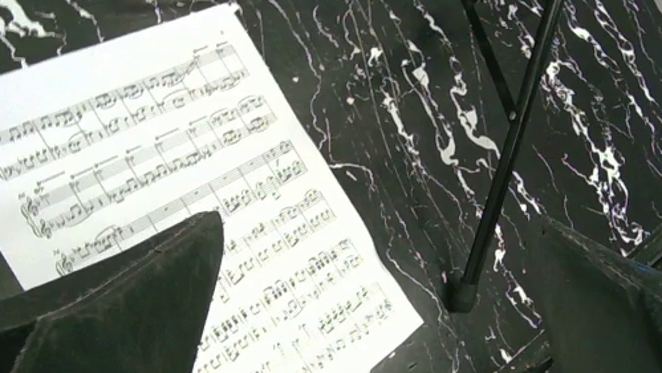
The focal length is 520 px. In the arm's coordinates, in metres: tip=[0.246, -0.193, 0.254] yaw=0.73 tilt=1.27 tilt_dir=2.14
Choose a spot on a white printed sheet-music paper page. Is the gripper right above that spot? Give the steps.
White printed sheet-music paper page: pixel (96, 146)
Where the gripper would land: (213, 299)
Gap right in the picture ~ -0.088 m
Gap up in the picture ~ 0.092 m
Picture right, in the arm's axes = (cos(yaw), sin(yaw)) = (cos(0.73), sin(0.73)) = (0.745, 0.667)
Picture up, in the arm's axes = (-sin(yaw), cos(yaw)) = (-0.667, 0.745)
Move = gap right * picture right + gap up * picture up = -0.088 * (0.745, 0.667) + 0.092 * (-0.667, 0.745) = (-0.127, 0.010) m
Target = tip + move = (0.246, -0.193) + (-0.127, 0.010) = (0.119, -0.183) m
Distance to move = sqrt((-0.127)**2 + 0.010**2) = 0.127 m
Lined up (within 0.02 m)? 0.127 >= 0.02, so no
